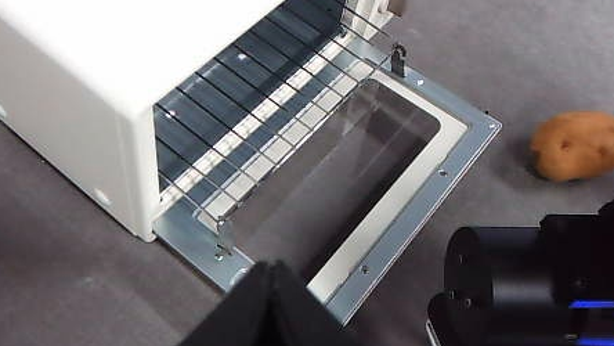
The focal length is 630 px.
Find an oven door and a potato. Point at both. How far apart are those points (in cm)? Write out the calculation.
Oven door: at (369, 169), depth ≈ 59.1 cm
Potato: at (578, 143), depth ≈ 56.7 cm
Gap in the image plane ≈ 18.5 cm
Depth gap = 59.1 - 56.7 = 2.4 cm
Distance = √(gap in the image plane² + depth gap²) = √(18.5² + 2.4²) = 18.7 cm
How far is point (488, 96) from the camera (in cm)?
65.4
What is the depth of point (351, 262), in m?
0.49
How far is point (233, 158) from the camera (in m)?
0.53
